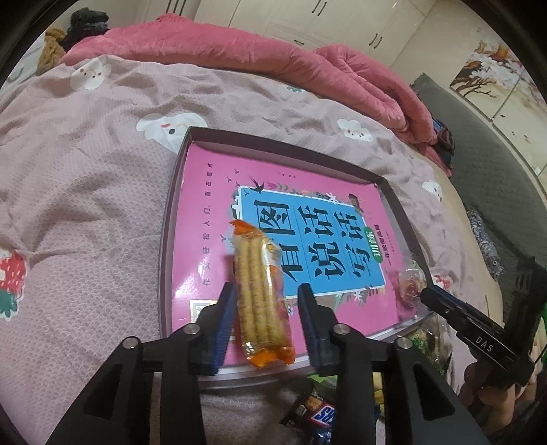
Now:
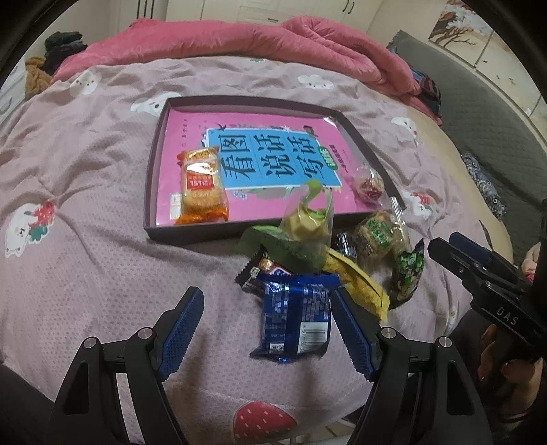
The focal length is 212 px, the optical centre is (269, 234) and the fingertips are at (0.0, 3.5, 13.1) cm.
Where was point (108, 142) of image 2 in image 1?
[98, 182]
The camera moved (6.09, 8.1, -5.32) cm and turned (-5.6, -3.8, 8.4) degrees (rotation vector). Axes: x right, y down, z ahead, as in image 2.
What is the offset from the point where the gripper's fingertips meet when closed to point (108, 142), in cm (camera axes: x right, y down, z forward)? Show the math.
Match in image 1: (98, 182)
Lens distortion: too large to triangulate
Depth by eye: about 19.5 cm
Right of the camera: about -20.7 cm
Down from the camera: about -11.8 cm
Offset = (right, down, depth) - fingertips = (-20.7, -11.8, 19.5) - (0.0, 3.5, 13.1) = (-20.7, -15.3, 6.4) cm
Would closing now pinch that exact spot? no
